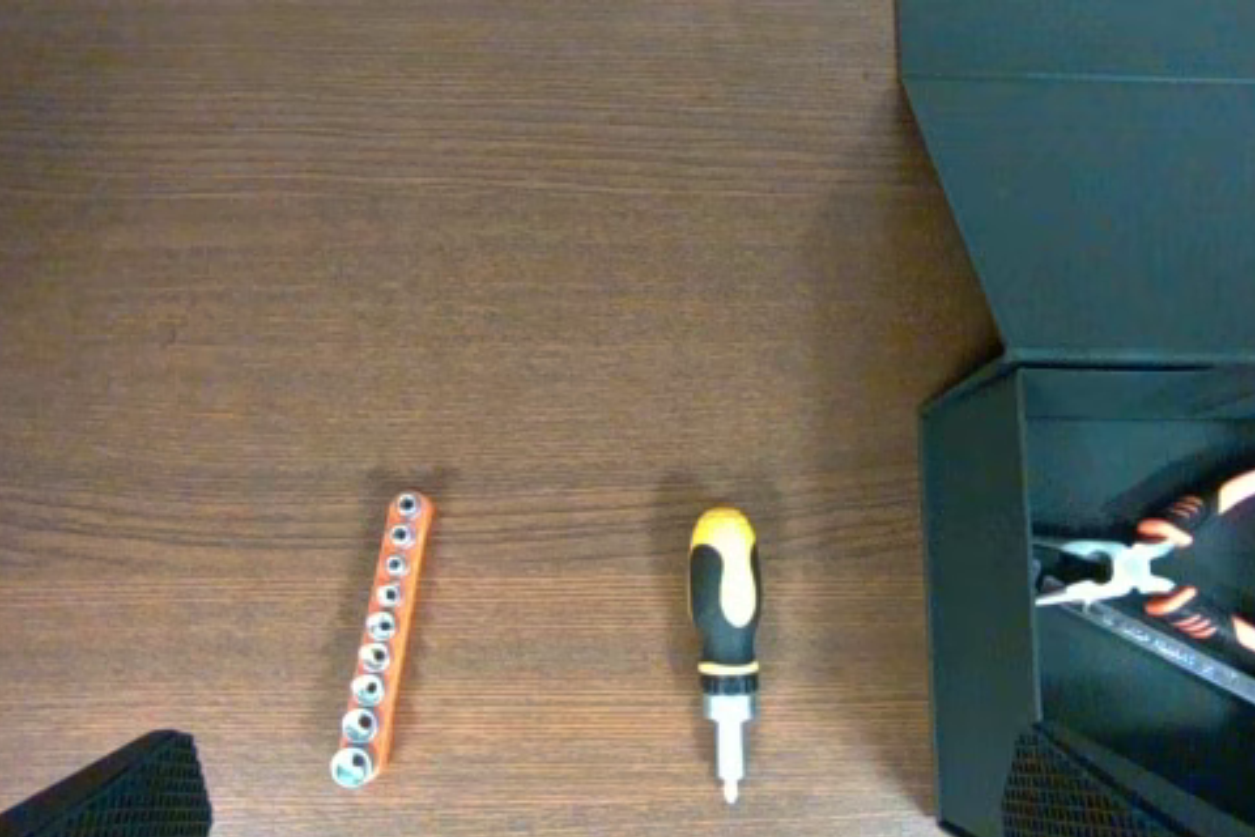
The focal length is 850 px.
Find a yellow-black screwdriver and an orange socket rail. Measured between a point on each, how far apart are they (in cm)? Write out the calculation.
Yellow-black screwdriver: pixel (722, 537), depth ≈ 34.5 cm
Orange socket rail: pixel (375, 691), depth ≈ 34.7 cm
Gap in the image plane ≈ 15.5 cm
Depth gap = 34.7 - 34.5 = 0.2 cm
Distance = √(gap in the image plane² + depth gap²) = √(15.5² + 0.2²) = 15.5 cm
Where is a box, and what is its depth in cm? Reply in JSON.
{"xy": [1211, 262], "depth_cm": 33.6}
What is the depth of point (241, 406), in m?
0.377
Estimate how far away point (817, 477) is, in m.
0.380
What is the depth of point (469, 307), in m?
0.387
